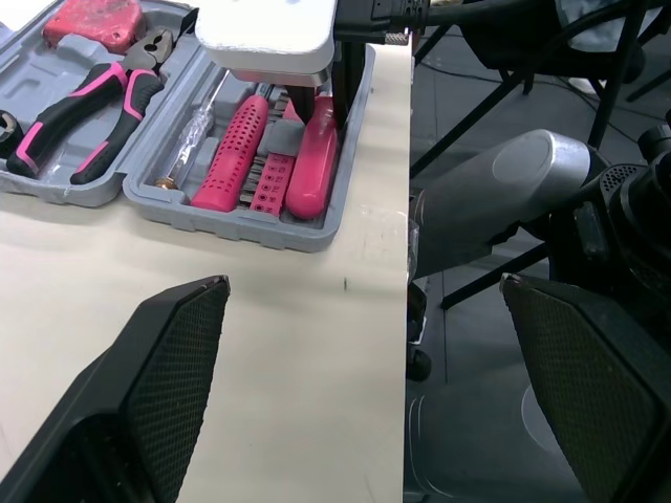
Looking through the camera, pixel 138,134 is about 24 cm away.
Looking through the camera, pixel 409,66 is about 34 cm away.
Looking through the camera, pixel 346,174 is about 24 cm away.
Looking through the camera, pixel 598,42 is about 91 cm away.
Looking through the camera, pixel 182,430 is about 7 cm away.
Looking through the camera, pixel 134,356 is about 6 cm away.
